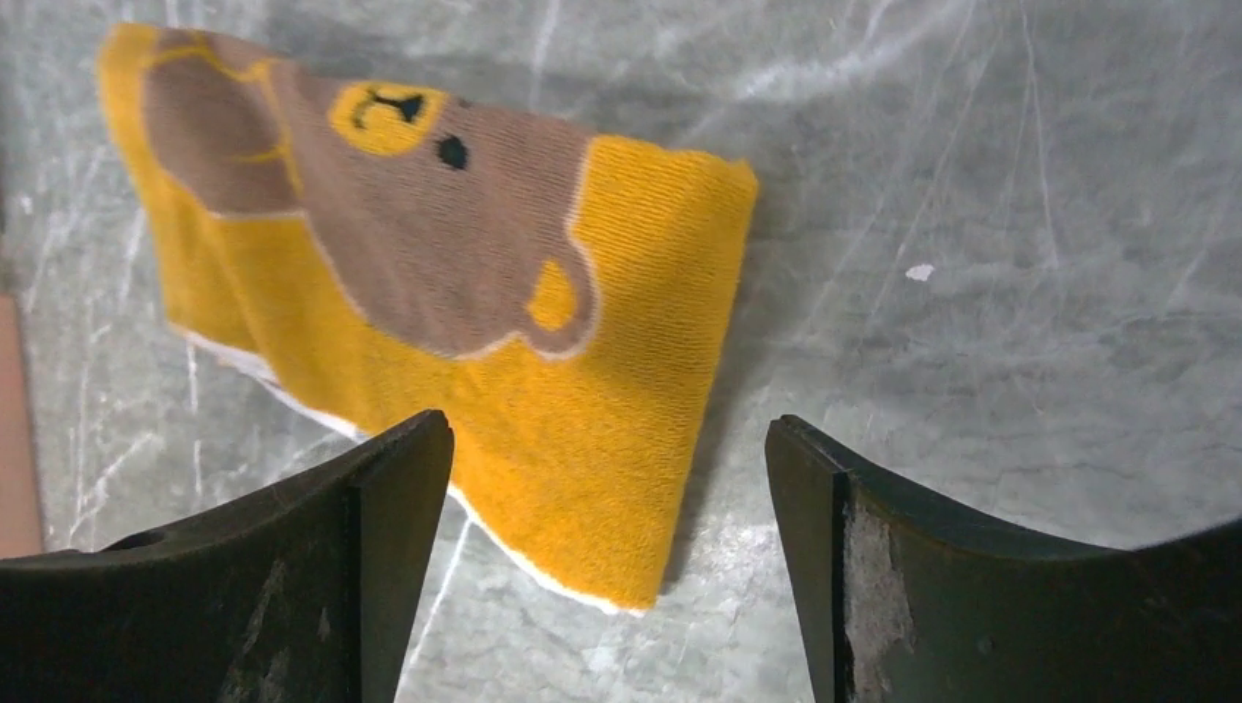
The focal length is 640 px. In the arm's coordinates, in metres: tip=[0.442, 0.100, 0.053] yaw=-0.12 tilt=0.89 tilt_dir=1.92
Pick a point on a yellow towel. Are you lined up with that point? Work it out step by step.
Yellow towel: at (432, 252)
Going straight down, the gripper lands at: (649, 412)
Gap right in the image ≈ -0.077 m
Gap up in the image ≈ 0.044 m
Image right, in the arm's axes = (cos(yaw), sin(yaw)) = (cos(-0.12), sin(-0.12)) = (0.993, -0.120)
Image up, in the arm's axes = (-sin(yaw), cos(yaw)) = (0.120, 0.993)
Move = gap right × image right + gap up × image up = -0.077 × (0.993, -0.120) + 0.044 × (0.120, 0.993) = (-0.071, 0.053) m
Goal = tip + move = (0.442, 0.100) + (-0.071, 0.053) = (0.371, 0.153) m
Length of the move = √((-0.071)² + 0.053²) = 0.089 m
Lined up (within 0.02 m)? 0.089 ≥ 0.02, so no
